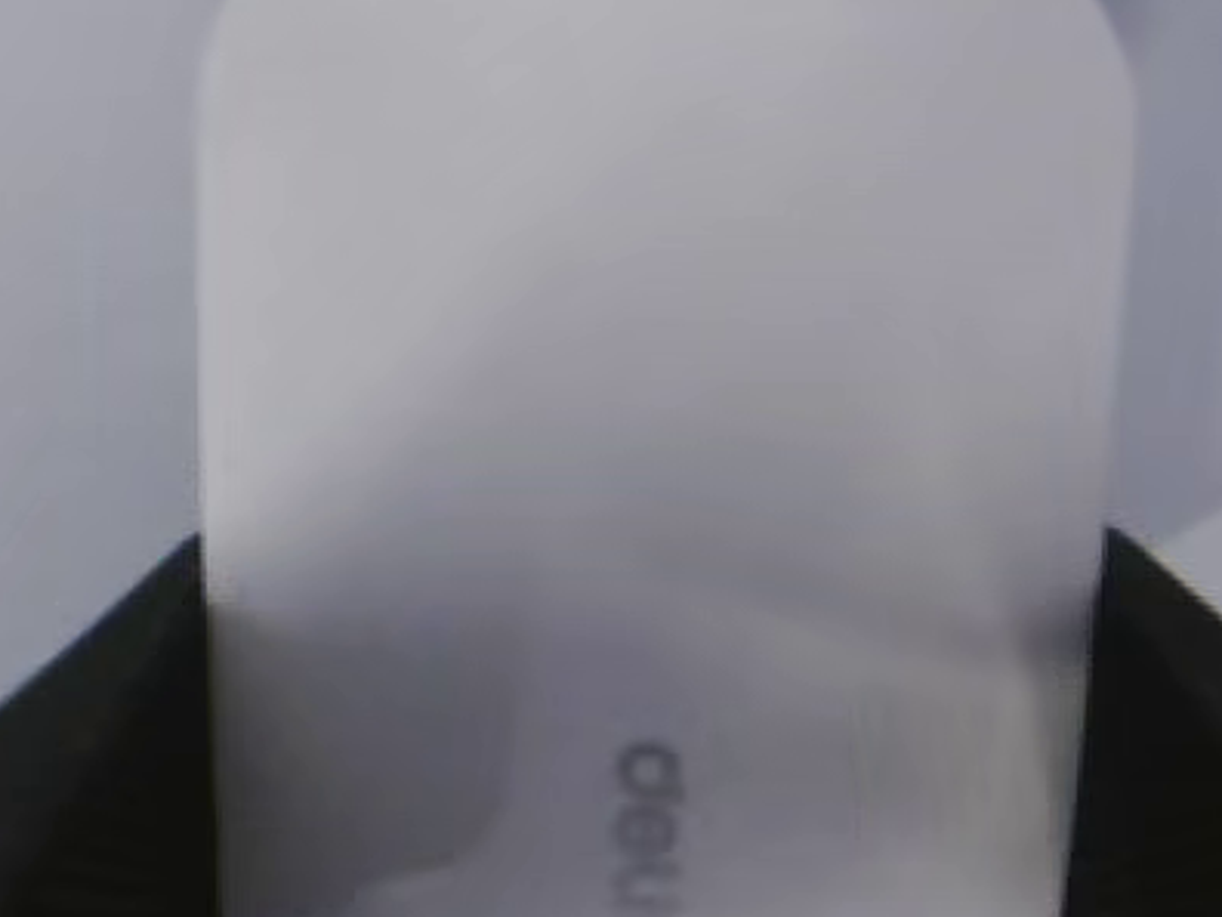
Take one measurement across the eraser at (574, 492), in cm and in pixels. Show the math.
True size ≈ 5.9 cm
Edge pixels: (202, 492), (1103, 492)
Size in pixels = 1103 - 202 = 901 px
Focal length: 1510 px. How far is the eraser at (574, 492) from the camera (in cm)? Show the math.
Distance = focal length · true size / size in pixels = 1510 · 5.9 / 901 = 9.9 cm
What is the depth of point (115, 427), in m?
0.144
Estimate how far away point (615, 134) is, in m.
0.094
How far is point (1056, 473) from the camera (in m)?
0.098
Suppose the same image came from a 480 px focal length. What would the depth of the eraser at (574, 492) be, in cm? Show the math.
Distance = focal length · true size / size in pixels = 480 · 5.9 / 901 = 3.1 cm
